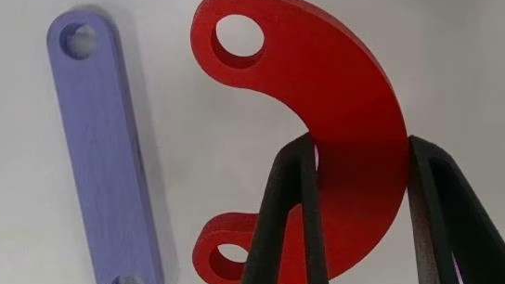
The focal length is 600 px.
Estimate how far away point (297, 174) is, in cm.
11.8
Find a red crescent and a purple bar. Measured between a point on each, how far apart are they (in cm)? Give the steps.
Red crescent: at (328, 122), depth ≈ 12.1 cm
Purple bar: at (103, 164), depth ≈ 16.8 cm
Gap in the image plane ≈ 6.3 cm
Depth gap = 16.8 - 12.1 = 4.7 cm
Total distance = √(gap in the image plane² + depth gap²) = √(6.3² + 4.7²) = 7.9 cm
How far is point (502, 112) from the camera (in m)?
0.17
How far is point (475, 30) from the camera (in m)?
0.17
